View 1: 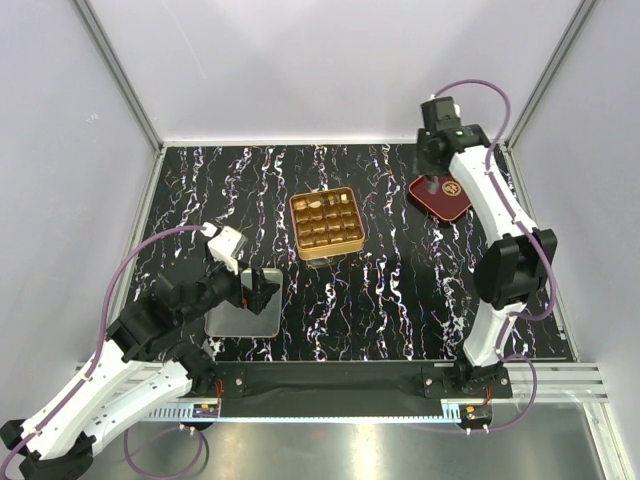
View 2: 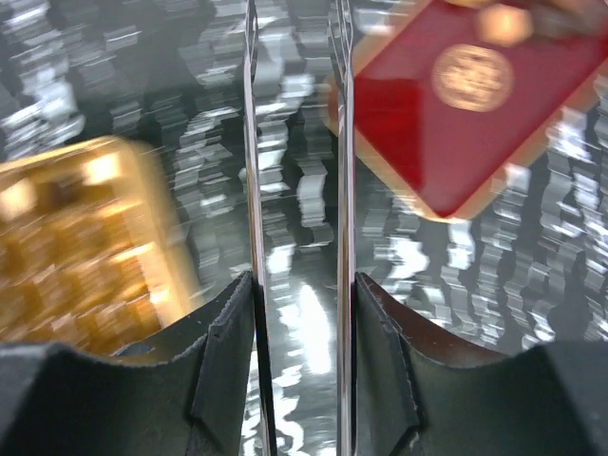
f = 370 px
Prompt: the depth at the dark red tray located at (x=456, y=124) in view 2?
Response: 34.3 cm

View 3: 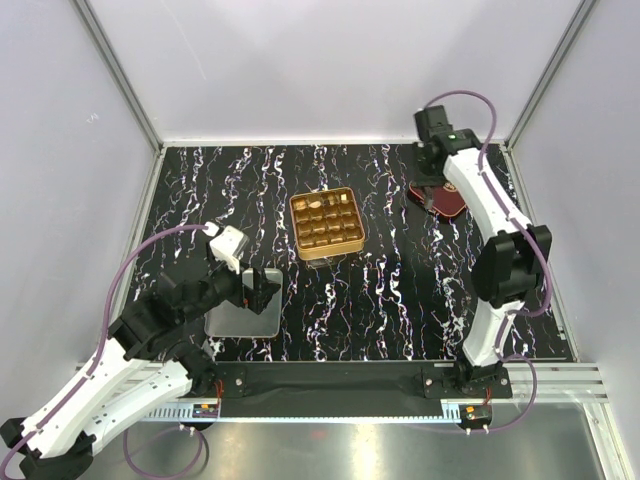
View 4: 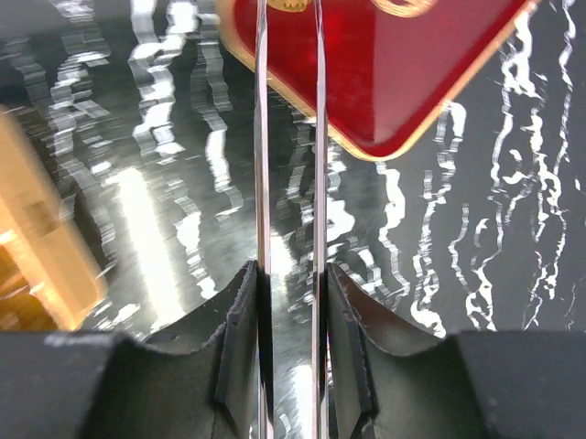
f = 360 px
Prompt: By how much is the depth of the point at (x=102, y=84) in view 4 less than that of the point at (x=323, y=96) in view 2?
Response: 7.2 cm

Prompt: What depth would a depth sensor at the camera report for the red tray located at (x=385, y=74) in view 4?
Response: 27.7 cm

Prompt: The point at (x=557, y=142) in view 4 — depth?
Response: 30.6 cm

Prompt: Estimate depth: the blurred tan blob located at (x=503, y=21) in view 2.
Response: 33.0 cm

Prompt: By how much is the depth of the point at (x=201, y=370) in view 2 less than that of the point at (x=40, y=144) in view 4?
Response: 20.2 cm

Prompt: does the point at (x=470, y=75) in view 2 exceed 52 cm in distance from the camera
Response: No

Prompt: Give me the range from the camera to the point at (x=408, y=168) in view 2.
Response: 34.9 cm

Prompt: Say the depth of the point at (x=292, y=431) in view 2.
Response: 39.1 cm

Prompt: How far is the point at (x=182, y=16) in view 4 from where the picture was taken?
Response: 25.6 cm

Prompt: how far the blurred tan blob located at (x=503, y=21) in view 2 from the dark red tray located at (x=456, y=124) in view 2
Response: 9.8 cm

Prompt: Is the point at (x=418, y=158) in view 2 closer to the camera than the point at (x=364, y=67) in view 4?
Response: No

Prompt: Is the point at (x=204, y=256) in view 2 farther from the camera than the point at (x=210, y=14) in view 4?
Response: Yes

